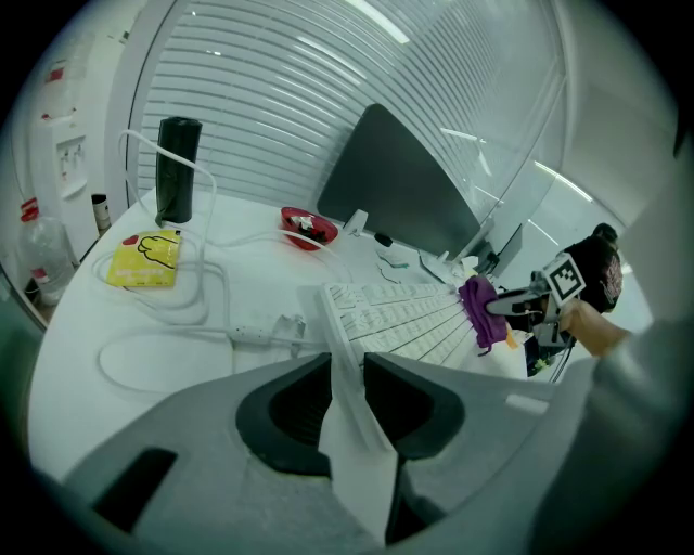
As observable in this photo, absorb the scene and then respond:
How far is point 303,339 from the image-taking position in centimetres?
13.1

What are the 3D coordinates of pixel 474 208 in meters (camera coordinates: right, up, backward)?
(0.589, 0.314, -0.619)

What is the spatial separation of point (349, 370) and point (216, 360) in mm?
95

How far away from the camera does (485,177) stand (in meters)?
0.50

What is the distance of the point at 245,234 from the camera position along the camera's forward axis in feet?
0.65

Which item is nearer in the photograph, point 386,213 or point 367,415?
point 367,415

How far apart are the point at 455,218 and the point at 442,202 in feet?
0.46

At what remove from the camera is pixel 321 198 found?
302 mm

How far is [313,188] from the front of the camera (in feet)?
1.06

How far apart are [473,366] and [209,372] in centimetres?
36.0

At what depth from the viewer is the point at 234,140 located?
0.20m

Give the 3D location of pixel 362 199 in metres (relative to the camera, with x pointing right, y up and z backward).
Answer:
(0.033, 0.166, -0.337)

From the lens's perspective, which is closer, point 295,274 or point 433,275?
point 295,274

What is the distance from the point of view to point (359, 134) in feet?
0.76

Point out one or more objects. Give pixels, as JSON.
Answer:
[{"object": "white cable", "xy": [164, 309]}]

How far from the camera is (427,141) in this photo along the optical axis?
0.34 metres

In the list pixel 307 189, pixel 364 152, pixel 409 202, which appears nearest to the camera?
pixel 364 152
